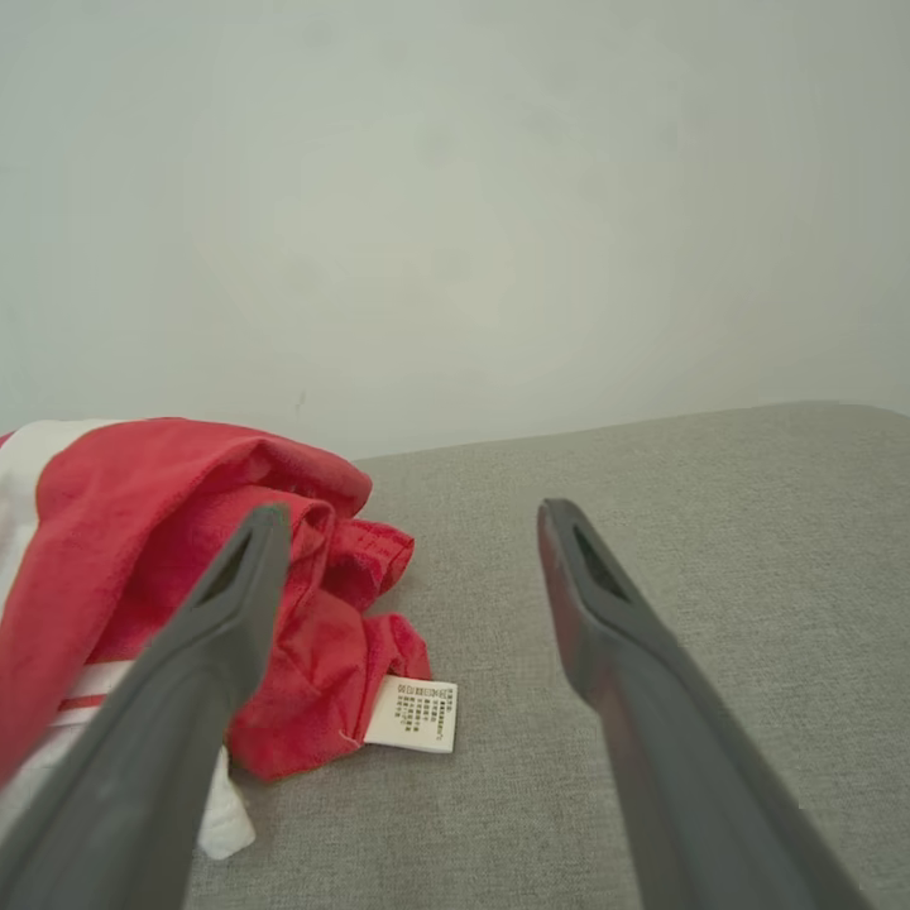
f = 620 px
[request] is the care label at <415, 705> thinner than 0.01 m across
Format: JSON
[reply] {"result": false}
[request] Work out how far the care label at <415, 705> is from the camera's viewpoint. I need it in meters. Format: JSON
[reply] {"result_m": 0.233}
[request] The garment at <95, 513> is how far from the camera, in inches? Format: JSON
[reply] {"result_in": 7.6}
